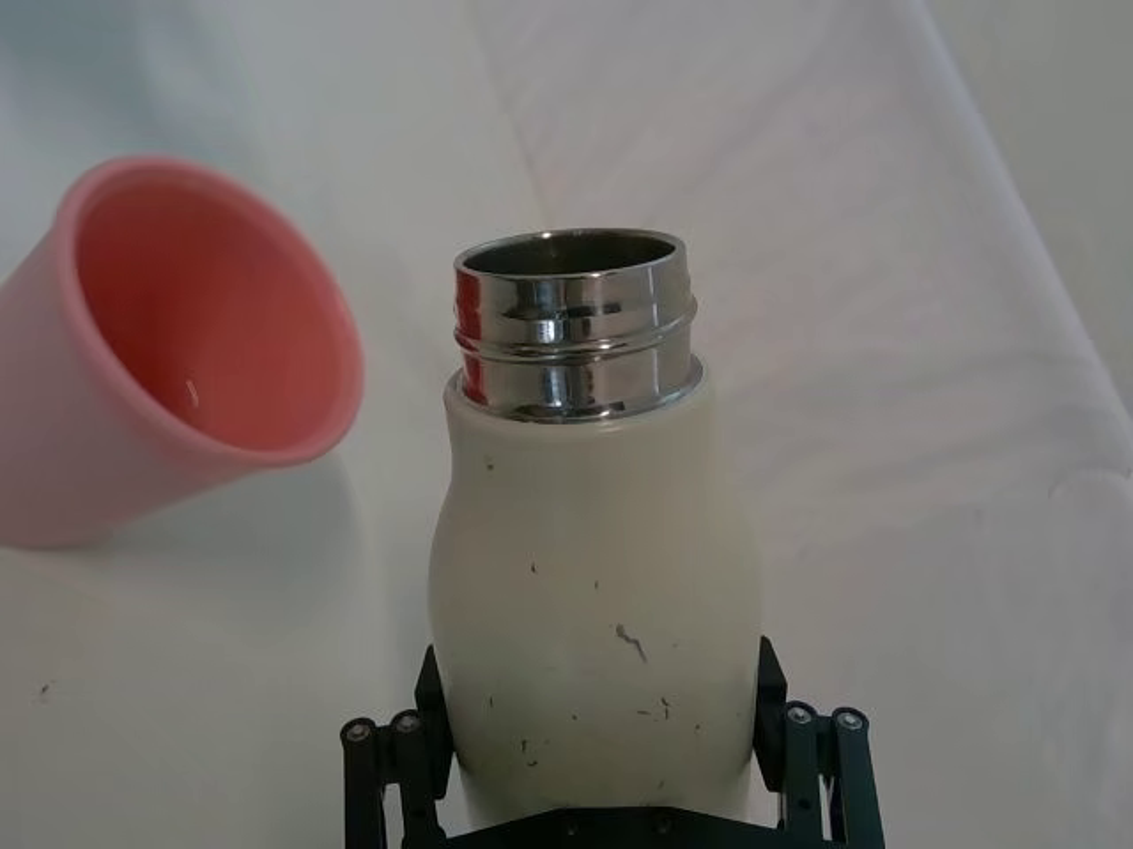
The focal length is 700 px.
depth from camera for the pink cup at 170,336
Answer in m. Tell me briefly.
0.176 meters.

